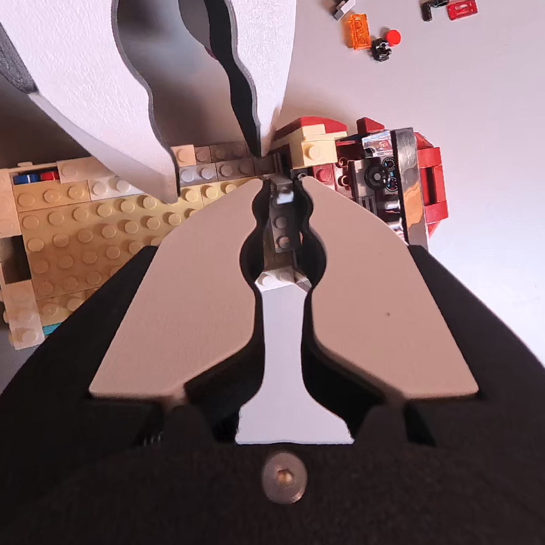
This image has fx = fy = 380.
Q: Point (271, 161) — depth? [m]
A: 0.159 m.
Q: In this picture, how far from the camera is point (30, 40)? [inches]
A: 3.1 in.
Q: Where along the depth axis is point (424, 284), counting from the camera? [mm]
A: 85 mm.
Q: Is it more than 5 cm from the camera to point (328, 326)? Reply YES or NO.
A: YES.
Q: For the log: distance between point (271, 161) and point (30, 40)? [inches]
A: 3.8 in.
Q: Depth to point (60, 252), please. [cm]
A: 14.6 cm.
